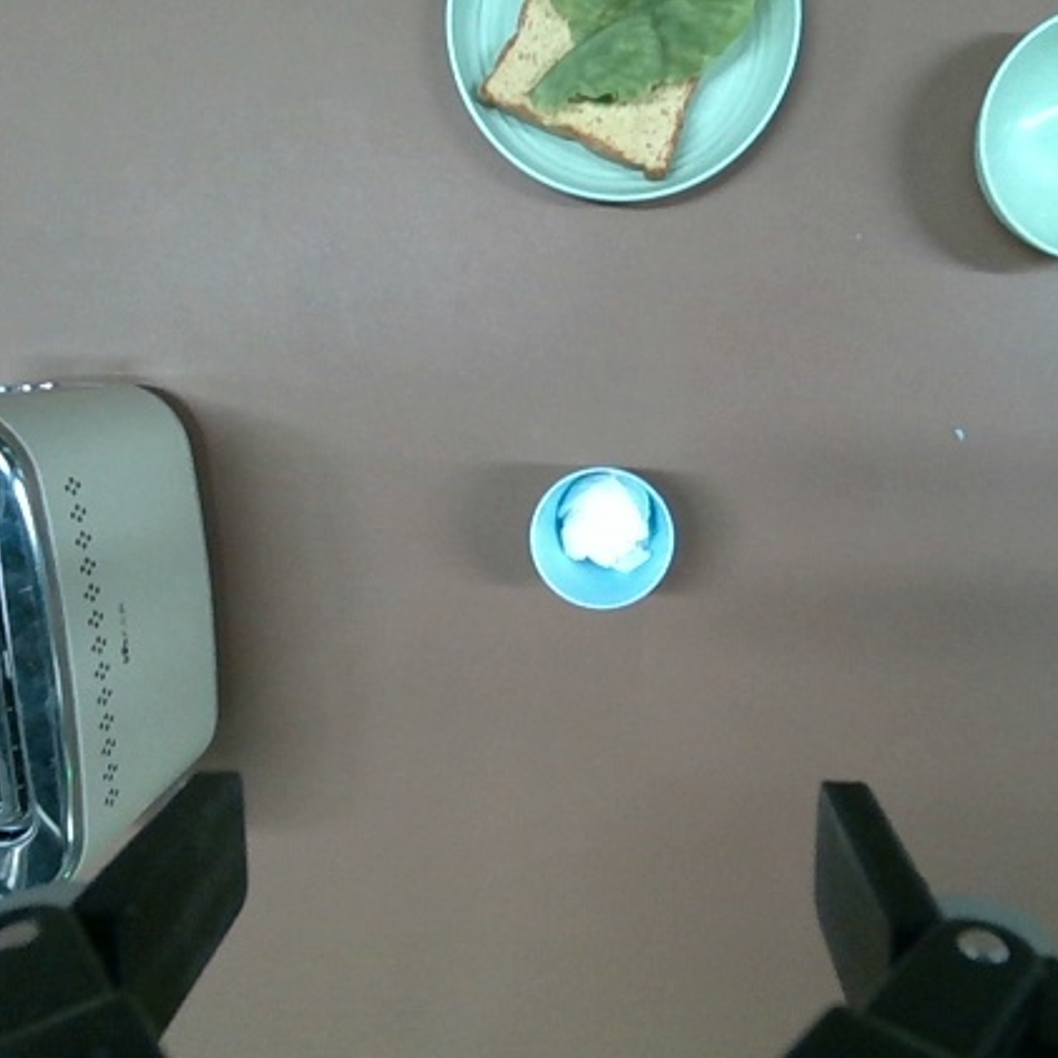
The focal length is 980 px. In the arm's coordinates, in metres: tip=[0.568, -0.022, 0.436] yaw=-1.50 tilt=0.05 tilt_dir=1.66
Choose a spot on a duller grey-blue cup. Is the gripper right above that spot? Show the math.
Duller grey-blue cup: at (601, 541)
Going straight down, the gripper lands at: (608, 510)
Error right in the picture ~ -0.004 m
Error up in the picture ~ -0.018 m
Picture right, in the arm's axes = (cos(yaw), sin(yaw)) = (cos(-1.50), sin(-1.50)) = (0.071, -0.997)
Picture up, in the arm's axes = (-sin(yaw), cos(yaw)) = (0.997, 0.071)
Move = error right * picture right + error up * picture up = -0.004 * (0.071, -0.997) + (-0.018) * (0.997, 0.071) = (-0.018, 0.003) m
Goal = tip + move = (0.568, -0.022) + (-0.018, 0.003) = (0.550, -0.019) m
Length of the move = sqrt((-0.018)**2 + 0.003**2) = 0.018 m
Lined up (within 0.02 m)? 0.018 < 0.02, so yes
